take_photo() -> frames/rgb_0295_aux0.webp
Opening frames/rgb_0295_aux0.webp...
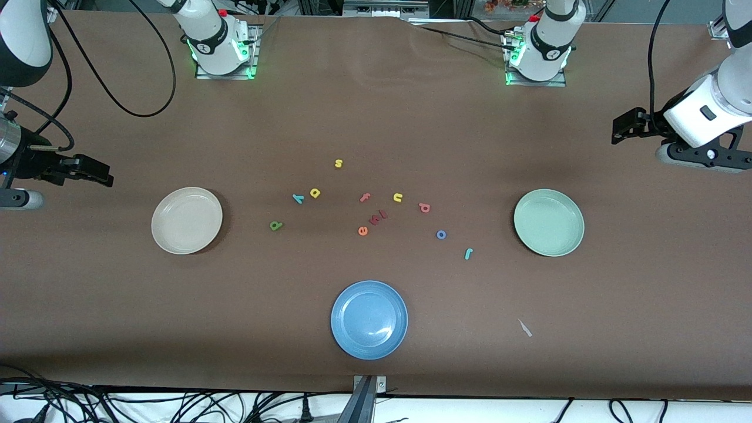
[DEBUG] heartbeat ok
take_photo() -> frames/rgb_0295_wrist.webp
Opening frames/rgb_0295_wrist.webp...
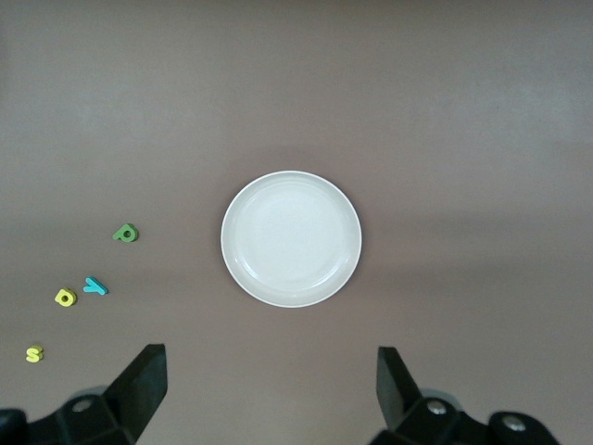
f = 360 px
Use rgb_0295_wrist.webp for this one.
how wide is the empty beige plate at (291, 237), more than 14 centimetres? Yes.
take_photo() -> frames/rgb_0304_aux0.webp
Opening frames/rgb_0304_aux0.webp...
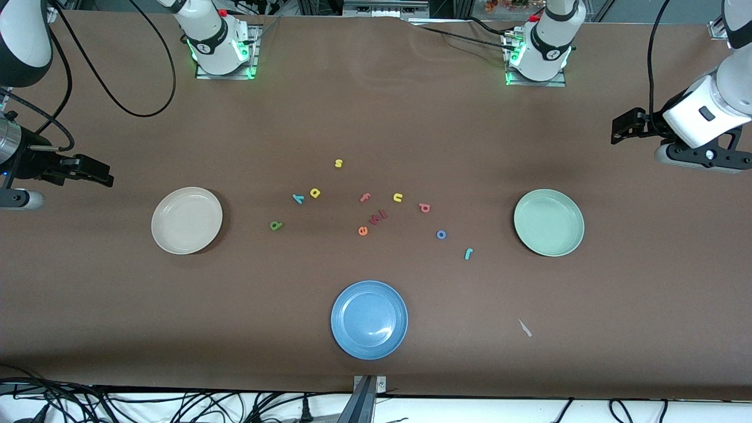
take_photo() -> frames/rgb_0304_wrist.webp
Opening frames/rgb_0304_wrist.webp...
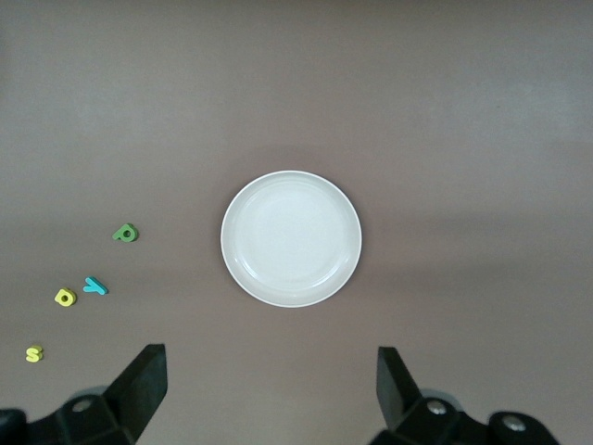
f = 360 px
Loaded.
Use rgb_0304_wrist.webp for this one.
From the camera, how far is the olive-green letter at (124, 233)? About 52.9 centimetres.
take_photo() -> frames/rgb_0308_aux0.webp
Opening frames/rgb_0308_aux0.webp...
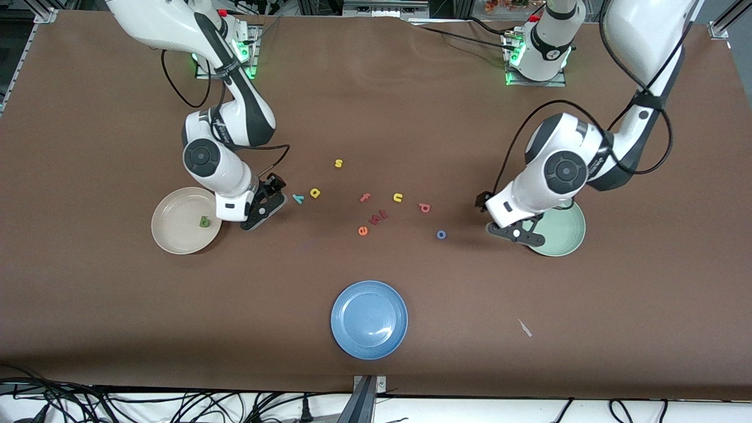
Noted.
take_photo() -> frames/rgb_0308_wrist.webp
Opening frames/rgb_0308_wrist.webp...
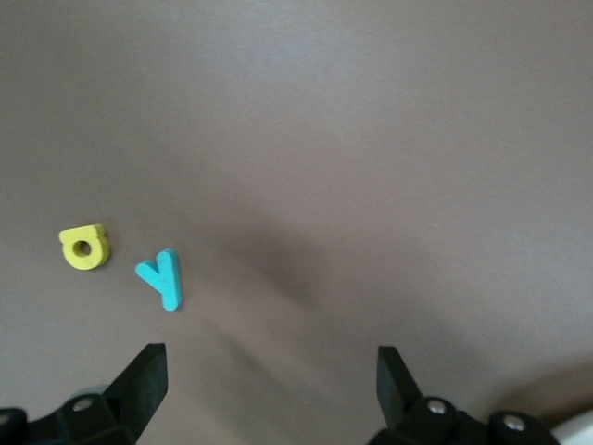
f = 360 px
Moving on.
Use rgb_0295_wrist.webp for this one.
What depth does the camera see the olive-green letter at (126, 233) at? About 53.2 centimetres.
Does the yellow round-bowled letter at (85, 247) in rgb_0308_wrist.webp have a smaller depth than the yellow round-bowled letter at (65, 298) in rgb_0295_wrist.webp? Yes.
